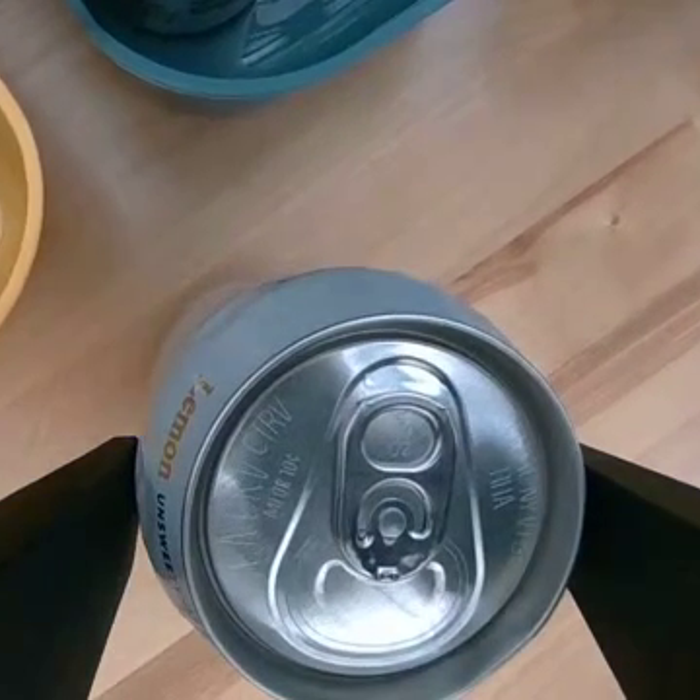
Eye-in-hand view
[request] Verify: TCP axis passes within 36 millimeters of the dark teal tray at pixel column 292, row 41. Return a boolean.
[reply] False
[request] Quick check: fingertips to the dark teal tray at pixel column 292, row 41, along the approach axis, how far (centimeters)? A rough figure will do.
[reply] 10 centimeters.
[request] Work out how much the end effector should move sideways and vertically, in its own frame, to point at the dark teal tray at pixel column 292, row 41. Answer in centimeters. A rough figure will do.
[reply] 1 centimeter to the left and 8 centimeters up.
